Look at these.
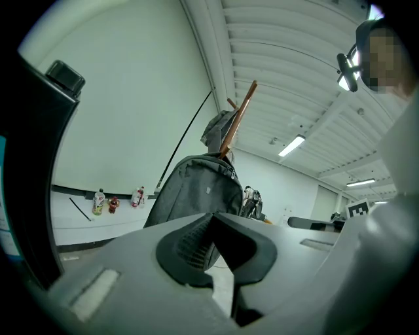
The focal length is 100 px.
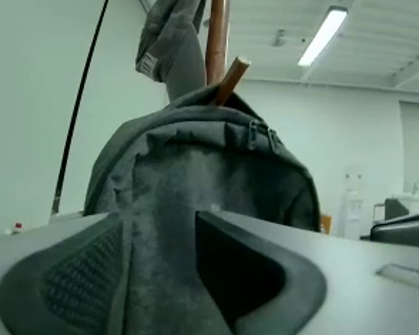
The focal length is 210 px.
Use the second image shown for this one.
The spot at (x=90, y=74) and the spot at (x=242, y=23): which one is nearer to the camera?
The closer one is the spot at (x=90, y=74).

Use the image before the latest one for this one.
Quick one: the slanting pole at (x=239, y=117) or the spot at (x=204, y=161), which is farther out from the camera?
Looks like the slanting pole at (x=239, y=117).

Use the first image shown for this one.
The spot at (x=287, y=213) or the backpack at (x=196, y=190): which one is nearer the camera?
The backpack at (x=196, y=190) is closest.

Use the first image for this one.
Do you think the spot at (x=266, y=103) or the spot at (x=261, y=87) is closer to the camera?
the spot at (x=261, y=87)

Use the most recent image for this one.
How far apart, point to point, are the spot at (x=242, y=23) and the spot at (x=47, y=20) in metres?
Just about 2.44 m.

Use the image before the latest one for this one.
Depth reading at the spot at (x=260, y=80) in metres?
That's 1.30 m.

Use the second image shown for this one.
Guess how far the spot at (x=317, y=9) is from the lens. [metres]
Maybe 2.02 m.

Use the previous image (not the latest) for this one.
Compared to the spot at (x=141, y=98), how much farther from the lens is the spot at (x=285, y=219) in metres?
2.08 m, approximately.

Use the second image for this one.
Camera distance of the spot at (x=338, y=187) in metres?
The spot at (x=338, y=187) sits about 3.55 m away.

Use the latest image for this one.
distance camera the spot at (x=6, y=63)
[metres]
Approximately 0.57 m.

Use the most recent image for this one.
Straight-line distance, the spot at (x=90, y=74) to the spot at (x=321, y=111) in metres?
About 3.67 m, straight-line.

